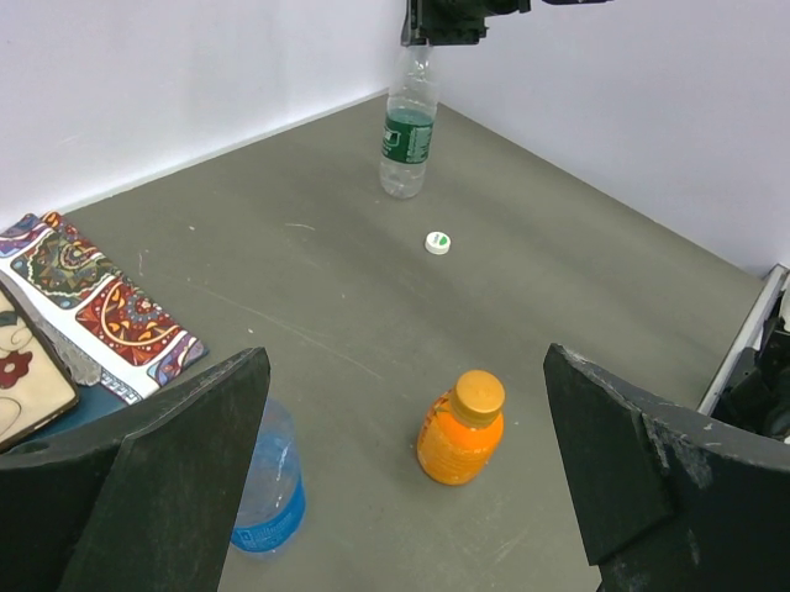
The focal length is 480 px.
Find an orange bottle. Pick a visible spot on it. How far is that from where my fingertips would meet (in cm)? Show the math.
Where the fingertips would meet: at (404, 359), depth ≈ 14.9 cm
Orange bottle: at (462, 431), depth ≈ 37.4 cm
Forward = object depth - fingertip depth = 37.4 - 14.9 = 22.5 cm
Right of the fingertips ≈ 4.6 cm
Down from the fingertips ≈ 8.5 cm
Distance = √(forward² + right² + down²) = √(22.5² + 4.6² + 8.5²) = 24.5 cm
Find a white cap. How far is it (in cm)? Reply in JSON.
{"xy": [437, 241], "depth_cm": 64.2}
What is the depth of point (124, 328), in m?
0.49
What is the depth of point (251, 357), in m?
0.14
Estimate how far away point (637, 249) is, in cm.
70.2
